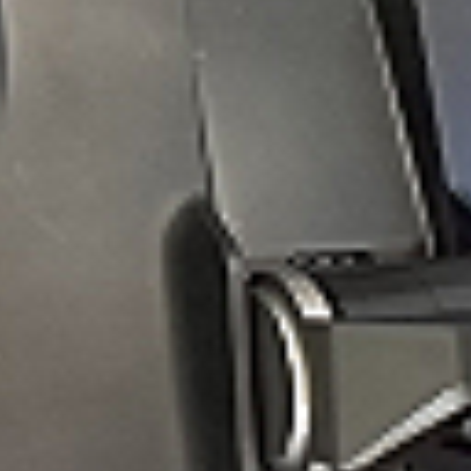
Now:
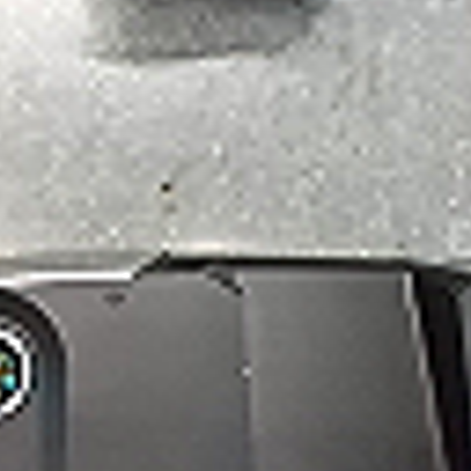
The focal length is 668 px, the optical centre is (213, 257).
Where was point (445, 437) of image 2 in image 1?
[408, 123]
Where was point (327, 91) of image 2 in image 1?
out of view
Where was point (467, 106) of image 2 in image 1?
out of view
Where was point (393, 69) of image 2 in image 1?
out of view
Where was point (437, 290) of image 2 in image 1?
out of view
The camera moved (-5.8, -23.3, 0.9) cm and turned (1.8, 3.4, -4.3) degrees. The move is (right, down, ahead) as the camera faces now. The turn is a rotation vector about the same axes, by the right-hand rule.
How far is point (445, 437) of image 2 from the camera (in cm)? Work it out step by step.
Same point in image 1: (408, 123)
Lens distortion: small
With the camera's turn undone = (408, 123) rotated by (-1.8, -3.4, 4.3) degrees = (373, 160)
Disparity in y = 160 − 437 = -277 px
Pixels from centre = 160 − 257 = -97 px
Depth = (focal length × move down − pixels from centre × move ahead) ÷ disparity = (668 × (-23.3) − (-97) × 0.9) ÷ (-277) = (-15564.4 − (-87.3)) ÷ (-277) = -15477.1 ÷ (-277) = 55.9 cm
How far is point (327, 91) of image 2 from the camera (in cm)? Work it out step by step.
Same point in image 1: out of view, so can't triangulate
Depth by eye ≈ 83.1 cm
